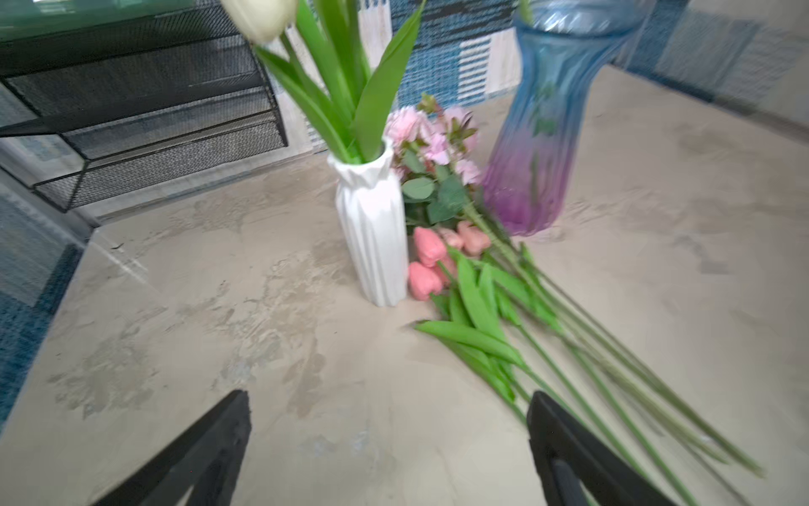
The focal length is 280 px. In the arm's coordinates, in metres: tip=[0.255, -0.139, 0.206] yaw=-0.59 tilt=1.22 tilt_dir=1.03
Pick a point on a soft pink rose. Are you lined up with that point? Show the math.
Soft pink rose: pixel (467, 169)
Where the gripper would land if lowered straight down: (417, 476)
Gap right in the picture ~ 0.096 m
Gap up in the picture ~ 0.328 m
Picture right, in the arm's axes = (cos(yaw), sin(yaw)) = (cos(-0.59), sin(-0.59)) = (0.831, -0.556)
Picture up, in the arm's axes = (-sin(yaw), cos(yaw)) = (0.556, 0.831)
Move = gap right * picture right + gap up * picture up = 0.096 * (0.831, -0.556) + 0.328 * (0.556, 0.831) = (0.262, 0.219) m
New position = tip + move = (0.255, -0.139) + (0.262, 0.219) = (0.517, 0.080) m
Distance to move = sqrt(0.262**2 + 0.219**2) = 0.341 m
Lined up (within 0.02 m)? 0.341 >= 0.02, so no
